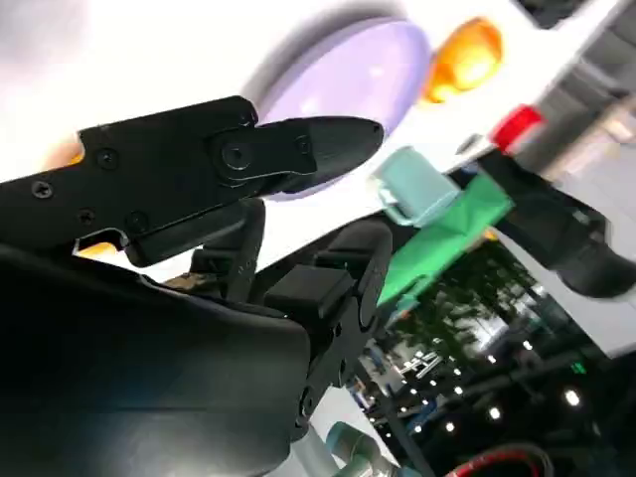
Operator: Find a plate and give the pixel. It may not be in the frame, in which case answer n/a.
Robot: <348, 83>
